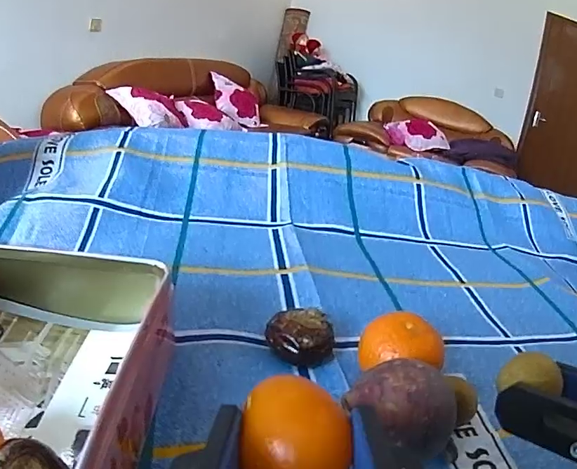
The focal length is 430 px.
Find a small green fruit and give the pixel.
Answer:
[464,398]

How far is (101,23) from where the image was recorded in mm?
2342

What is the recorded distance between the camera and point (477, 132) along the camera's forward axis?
351.9 centimetres

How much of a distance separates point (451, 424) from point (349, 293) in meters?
0.15

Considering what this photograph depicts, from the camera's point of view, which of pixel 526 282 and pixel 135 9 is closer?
pixel 526 282

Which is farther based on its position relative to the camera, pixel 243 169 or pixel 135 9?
pixel 135 9

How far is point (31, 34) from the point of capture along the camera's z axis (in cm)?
192.9

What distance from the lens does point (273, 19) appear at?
4.03 meters

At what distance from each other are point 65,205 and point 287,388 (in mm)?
295

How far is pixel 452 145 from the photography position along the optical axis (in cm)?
329.8

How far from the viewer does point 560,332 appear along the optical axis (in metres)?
0.28

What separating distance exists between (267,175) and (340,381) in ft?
0.83

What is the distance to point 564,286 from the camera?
0.37 m

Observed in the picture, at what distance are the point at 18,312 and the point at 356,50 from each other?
14.561 feet

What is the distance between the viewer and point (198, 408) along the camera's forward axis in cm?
18.1

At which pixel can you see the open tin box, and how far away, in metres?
(57,258), 0.207 metres

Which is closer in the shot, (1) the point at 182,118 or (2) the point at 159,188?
(2) the point at 159,188

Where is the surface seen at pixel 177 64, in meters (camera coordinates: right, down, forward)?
(-0.770, -1.228, 2.813)

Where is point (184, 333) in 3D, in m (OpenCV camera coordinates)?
(-0.058, 0.054, 0.230)
